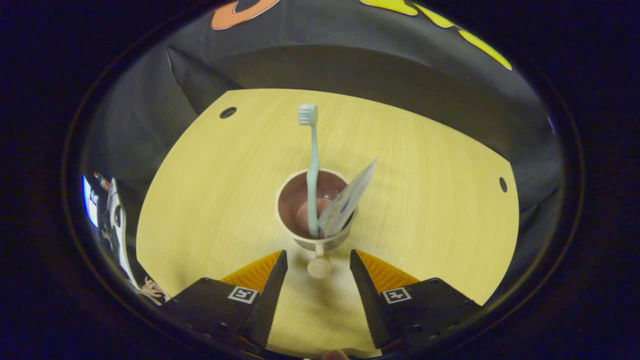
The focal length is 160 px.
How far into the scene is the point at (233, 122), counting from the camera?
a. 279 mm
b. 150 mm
a
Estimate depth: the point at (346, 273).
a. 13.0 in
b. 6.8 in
b
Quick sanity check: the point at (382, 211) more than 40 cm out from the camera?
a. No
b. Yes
a
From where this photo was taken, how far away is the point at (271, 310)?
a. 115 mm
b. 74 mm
b
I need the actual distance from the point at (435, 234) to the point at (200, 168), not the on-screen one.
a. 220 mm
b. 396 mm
b
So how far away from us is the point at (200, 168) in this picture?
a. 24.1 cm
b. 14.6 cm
a
